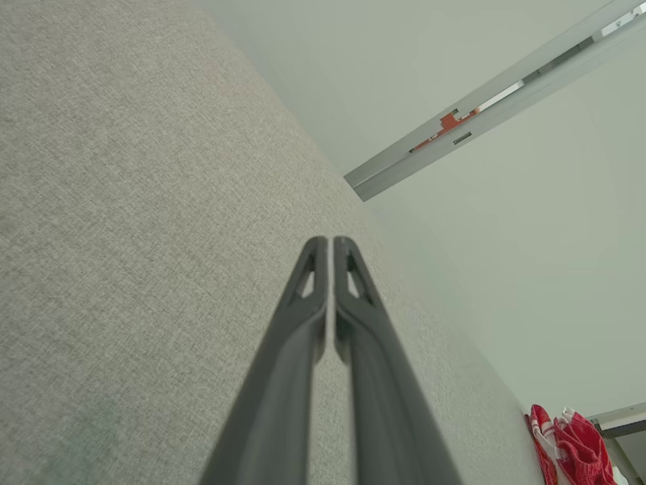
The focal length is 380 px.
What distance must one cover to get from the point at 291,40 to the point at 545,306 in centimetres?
81.3

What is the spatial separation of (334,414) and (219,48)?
335mm

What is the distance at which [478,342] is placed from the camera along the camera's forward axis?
1.01 m

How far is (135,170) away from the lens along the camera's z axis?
20.8cm

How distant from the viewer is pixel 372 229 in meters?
0.44

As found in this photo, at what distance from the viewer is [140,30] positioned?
0.27 metres

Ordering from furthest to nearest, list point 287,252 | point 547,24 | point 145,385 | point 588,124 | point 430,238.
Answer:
point 430,238
point 588,124
point 547,24
point 287,252
point 145,385

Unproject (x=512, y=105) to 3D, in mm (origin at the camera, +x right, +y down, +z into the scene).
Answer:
(339, -244, 671)

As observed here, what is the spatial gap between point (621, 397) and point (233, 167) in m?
1.27

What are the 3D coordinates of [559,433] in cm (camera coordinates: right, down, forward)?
(35.0, 28.3, 56.7)

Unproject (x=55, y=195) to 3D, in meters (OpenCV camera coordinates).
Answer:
(-0.122, -0.022, 0.169)

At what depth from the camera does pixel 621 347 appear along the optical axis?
945 mm

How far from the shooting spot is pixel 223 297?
0.22 metres

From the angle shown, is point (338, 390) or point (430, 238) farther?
point (430, 238)

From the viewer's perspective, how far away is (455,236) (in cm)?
84.1

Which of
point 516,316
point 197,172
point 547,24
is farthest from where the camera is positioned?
point 516,316

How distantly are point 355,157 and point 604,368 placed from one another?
863 millimetres

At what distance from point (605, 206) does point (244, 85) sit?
0.75 metres

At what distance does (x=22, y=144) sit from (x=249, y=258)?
0.13m

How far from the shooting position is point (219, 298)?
8.43 inches

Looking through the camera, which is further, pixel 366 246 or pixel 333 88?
pixel 333 88

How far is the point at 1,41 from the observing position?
180 mm

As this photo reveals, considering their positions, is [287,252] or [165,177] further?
[287,252]
